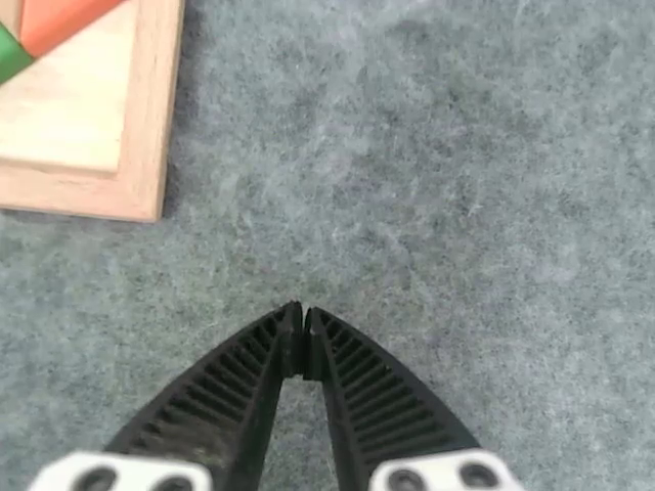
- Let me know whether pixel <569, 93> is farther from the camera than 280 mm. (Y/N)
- N
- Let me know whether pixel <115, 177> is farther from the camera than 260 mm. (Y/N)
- N
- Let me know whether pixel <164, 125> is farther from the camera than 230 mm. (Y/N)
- N
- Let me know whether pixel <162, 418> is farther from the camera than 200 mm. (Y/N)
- N
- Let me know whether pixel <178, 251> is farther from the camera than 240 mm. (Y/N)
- N
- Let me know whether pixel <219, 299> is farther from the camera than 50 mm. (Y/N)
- Y
